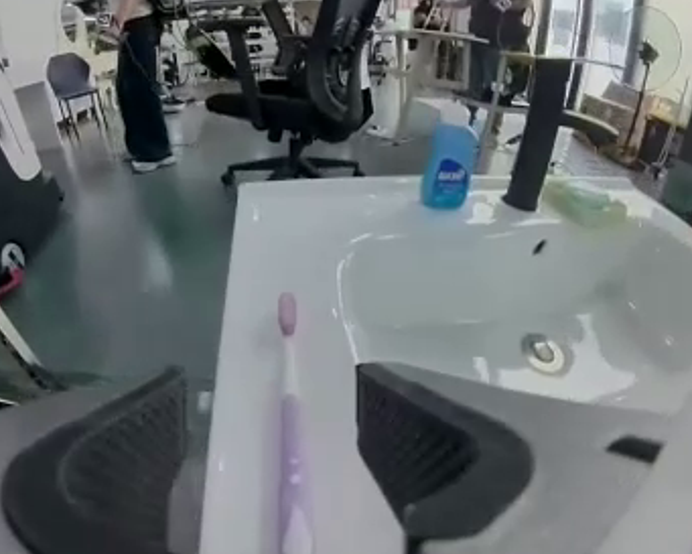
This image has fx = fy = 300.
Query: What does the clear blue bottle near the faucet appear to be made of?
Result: Plastic
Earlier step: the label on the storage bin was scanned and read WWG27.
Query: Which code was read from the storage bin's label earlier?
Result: WWG27
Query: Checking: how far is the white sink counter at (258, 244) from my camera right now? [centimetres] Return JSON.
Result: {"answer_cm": 26.5}
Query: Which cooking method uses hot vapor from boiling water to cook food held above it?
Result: Steaming
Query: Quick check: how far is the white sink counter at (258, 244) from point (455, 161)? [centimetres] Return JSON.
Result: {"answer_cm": 21.8}
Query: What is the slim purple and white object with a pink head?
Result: A toothbrush
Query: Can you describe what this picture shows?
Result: A gripper's two dark jaws reach over a white sink counter holding a toothbrush and a blue bottle, with office chairs and people in the room behind.
